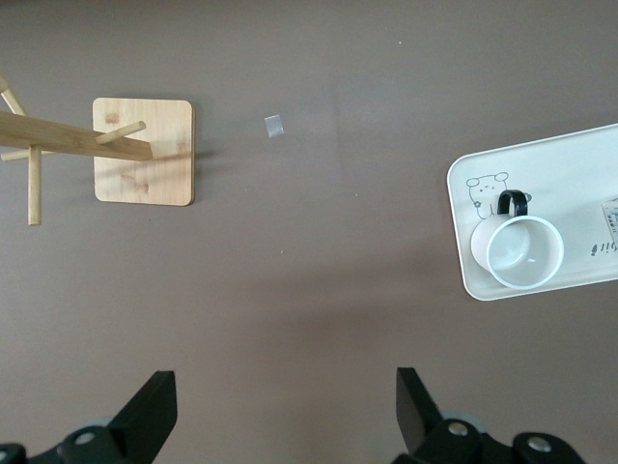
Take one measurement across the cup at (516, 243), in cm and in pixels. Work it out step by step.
Physical span ≈ 10.9 cm
Edge pixels: (489, 218), (553, 276)
Span in pixels = sqrt((553 - 489)^2 + (276 - 218)^2) = 86 px
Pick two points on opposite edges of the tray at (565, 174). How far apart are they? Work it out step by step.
Physical span ≈ 22.4 cm
Edge pixels: (529, 142), (555, 289)
Span in pixels = sqrt((555 - 529)^2 + (289 - 142)^2) = 149 px
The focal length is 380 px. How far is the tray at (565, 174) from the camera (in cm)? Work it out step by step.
Distance = focal length * physical span / span in pixels = 380 * 22.4 / 149 = 57.1 cm
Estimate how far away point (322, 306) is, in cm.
59.9
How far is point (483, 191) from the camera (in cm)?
55.2
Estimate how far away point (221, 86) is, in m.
0.570
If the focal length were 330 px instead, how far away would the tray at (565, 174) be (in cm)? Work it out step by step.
Distance = focal length * physical span / span in pixels = 330 * 22.4 / 149 = 49.6 cm
